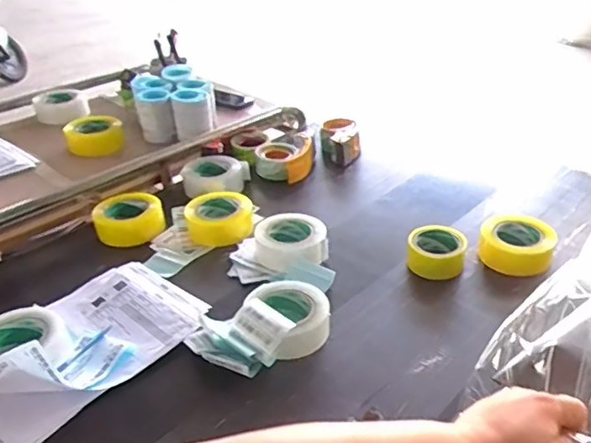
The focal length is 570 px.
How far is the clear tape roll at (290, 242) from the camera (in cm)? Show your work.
Edge pixels: (255, 242), (328, 242)
True size ≈ 11.9 cm
Apparent size = 328 - 255 = 73 px
Distance from the camera = focal length · true size / apparent size = 570 · 11.9 / 73 = 92.9 cm
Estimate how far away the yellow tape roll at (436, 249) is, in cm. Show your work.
Edge pixels: (406, 252), (466, 252)
True size ≈ 9.8 cm
Apparent size = 466 - 406 = 60 px
Distance from the camera = focal length · true size / apparent size = 570 · 9.8 / 60 = 93.1 cm
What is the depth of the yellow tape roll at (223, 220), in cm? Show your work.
Edge pixels: (184, 220), (254, 220)
True size ≈ 11.6 cm
Apparent size = 254 - 184 = 70 px
Distance from the camera = focal length · true size / apparent size = 570 · 11.6 / 70 = 94.5 cm
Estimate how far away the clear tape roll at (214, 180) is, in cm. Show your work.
Edge pixels: (182, 179), (249, 171)
True size ≈ 12.3 cm
Apparent size = √((249 - 182)² + (179 - 171)²) = 67 px
Distance from the camera = focal length · true size / apparent size = 570 · 12.3 / 67 = 104.6 cm
